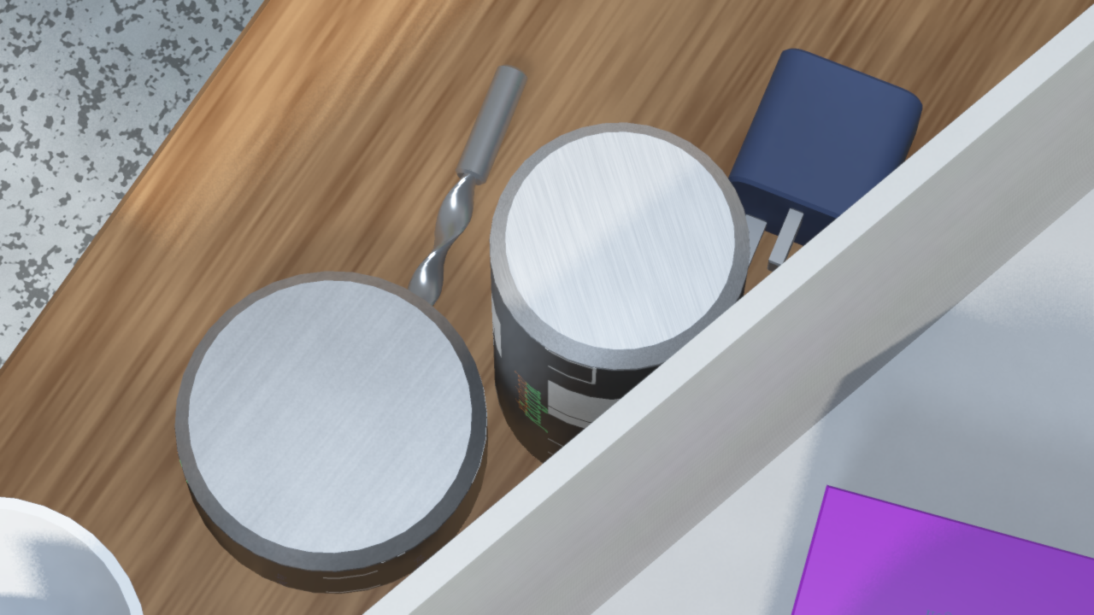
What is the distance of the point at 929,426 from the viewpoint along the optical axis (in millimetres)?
1127

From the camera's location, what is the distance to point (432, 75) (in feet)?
3.81

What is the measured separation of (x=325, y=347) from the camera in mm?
1101

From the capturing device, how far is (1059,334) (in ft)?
3.73

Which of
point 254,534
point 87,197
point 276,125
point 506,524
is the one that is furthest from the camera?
point 87,197

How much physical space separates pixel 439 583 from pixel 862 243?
134mm

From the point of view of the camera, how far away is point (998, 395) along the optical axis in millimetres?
1130

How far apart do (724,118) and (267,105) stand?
131mm

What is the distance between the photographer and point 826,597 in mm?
1051

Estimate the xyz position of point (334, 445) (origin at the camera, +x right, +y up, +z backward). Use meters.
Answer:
(-0.058, -0.037, -1.092)

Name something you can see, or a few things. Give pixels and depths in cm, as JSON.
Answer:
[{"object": "can", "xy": [332, 431], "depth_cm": 109.3}]

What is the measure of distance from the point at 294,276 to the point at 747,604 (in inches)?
6.07

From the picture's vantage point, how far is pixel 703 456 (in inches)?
41.23

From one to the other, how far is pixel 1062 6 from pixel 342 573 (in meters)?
0.27

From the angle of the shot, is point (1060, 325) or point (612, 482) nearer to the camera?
point (612, 482)

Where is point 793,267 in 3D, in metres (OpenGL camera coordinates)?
(0.059, 0.010, -0.966)

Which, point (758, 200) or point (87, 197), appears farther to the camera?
point (87, 197)

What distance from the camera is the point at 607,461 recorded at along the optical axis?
965mm
